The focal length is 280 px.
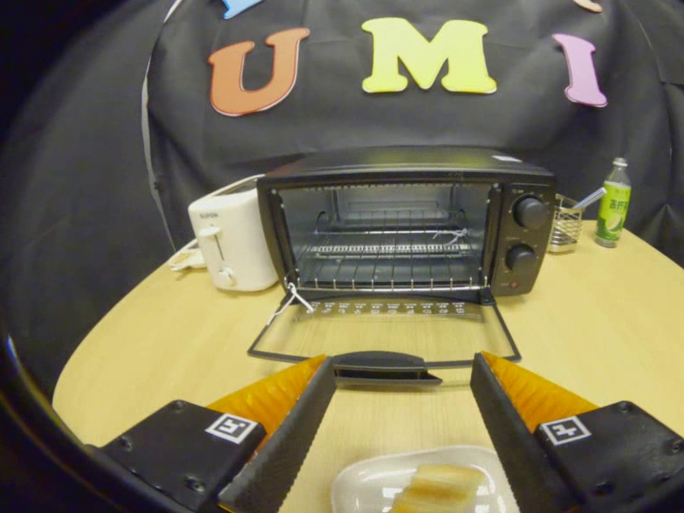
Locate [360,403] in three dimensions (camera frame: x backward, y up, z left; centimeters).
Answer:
(-22.5, -15.5, -0.9)

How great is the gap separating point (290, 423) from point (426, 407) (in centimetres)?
17.2

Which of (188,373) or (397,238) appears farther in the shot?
(397,238)

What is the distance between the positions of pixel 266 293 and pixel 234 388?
0.188 metres

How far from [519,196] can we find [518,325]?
0.556ft

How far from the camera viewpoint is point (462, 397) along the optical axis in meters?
0.206

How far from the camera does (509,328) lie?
0.266 meters

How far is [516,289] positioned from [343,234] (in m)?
0.293

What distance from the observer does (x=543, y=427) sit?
0.175 feet

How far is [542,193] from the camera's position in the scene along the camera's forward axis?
0.231m

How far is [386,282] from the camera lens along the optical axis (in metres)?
0.344

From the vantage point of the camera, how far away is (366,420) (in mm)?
207

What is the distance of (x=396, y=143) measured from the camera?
24.17 inches

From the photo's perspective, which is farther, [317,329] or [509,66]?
[509,66]

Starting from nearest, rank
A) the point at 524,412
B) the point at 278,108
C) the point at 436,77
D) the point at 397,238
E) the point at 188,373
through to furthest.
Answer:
1. the point at 524,412
2. the point at 188,373
3. the point at 397,238
4. the point at 436,77
5. the point at 278,108

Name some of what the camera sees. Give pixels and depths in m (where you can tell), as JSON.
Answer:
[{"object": "pale wooden desk", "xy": [627, 333], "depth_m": 0.184}, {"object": "glossy white oval dish", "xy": [370, 490]}, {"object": "boxy black toaster oven", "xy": [409, 224], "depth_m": 0.482}]

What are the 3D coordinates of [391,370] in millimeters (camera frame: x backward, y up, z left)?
(-205, -105, -35)

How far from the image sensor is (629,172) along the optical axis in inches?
18.35
